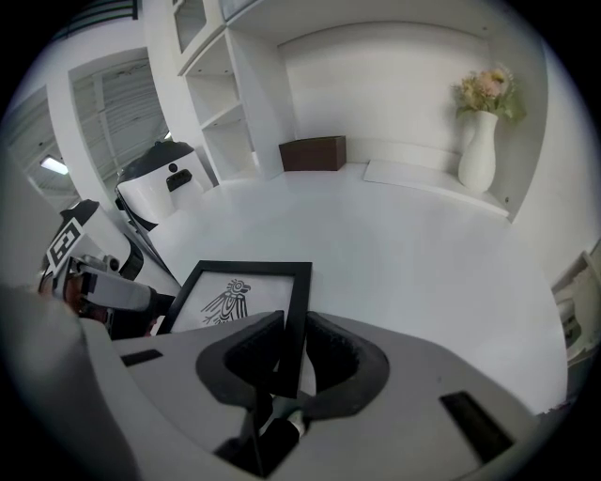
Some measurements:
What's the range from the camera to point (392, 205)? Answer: It's roughly 22.6 centimetres from the lens.
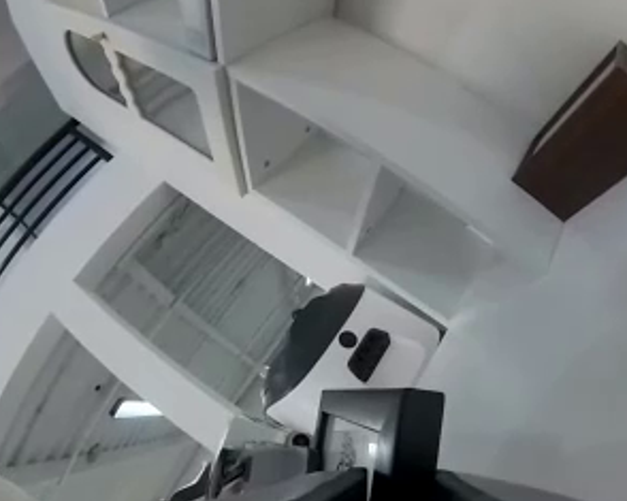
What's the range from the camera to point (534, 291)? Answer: It's roughly 32.5 centimetres from the lens.
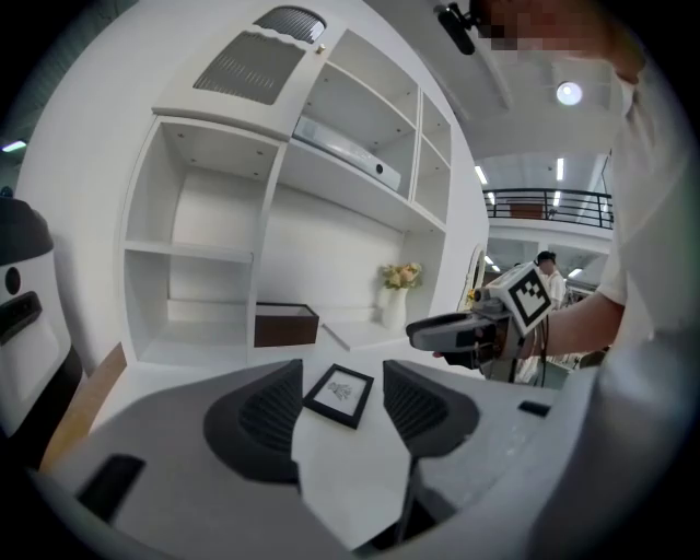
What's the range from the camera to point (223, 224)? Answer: It's roughly 42.2 centimetres from the lens.
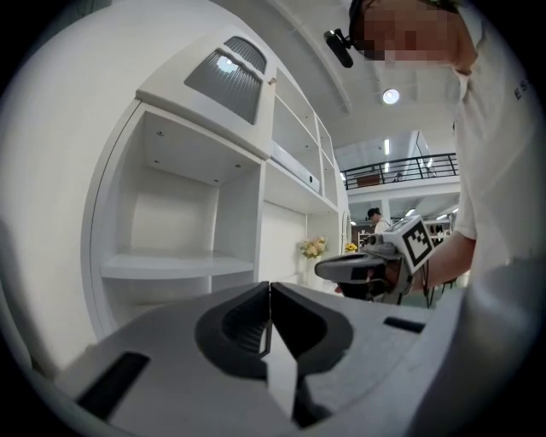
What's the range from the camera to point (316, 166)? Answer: It's roughly 63.7 centimetres from the lens.
